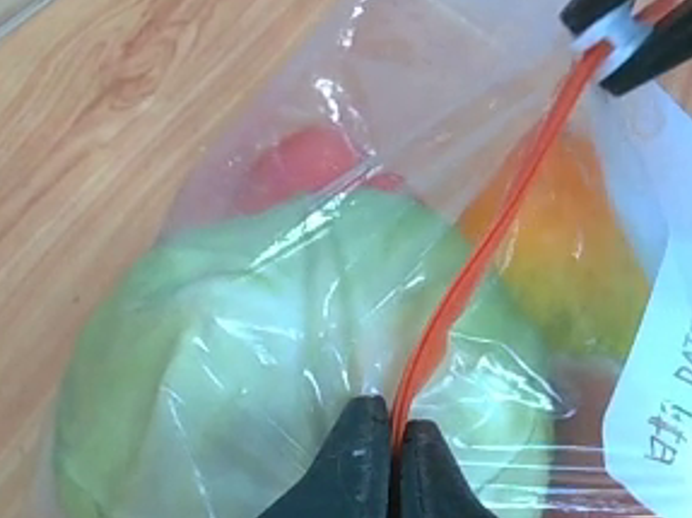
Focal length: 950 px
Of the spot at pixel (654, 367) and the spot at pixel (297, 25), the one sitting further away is the spot at pixel (297, 25).
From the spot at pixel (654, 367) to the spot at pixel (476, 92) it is 0.069m.
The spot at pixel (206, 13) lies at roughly 0.440m from the camera.
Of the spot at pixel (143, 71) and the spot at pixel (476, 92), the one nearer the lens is the spot at pixel (476, 92).
